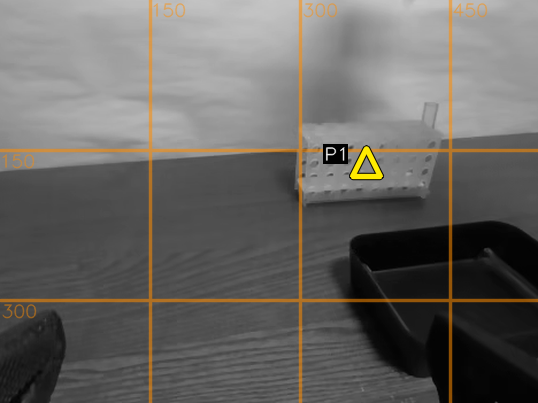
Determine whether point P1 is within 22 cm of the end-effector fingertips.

no

